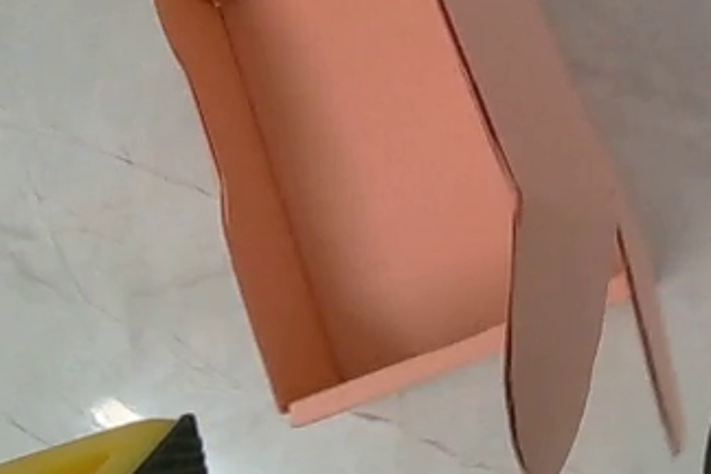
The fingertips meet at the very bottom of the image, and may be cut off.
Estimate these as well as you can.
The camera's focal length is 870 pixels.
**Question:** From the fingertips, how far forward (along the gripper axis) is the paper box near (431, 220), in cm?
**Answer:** roughly 16.1cm

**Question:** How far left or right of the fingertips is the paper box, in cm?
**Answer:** left 0.6cm

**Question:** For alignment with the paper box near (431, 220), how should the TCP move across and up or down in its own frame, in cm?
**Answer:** left 0.6cm; down 6.9cm

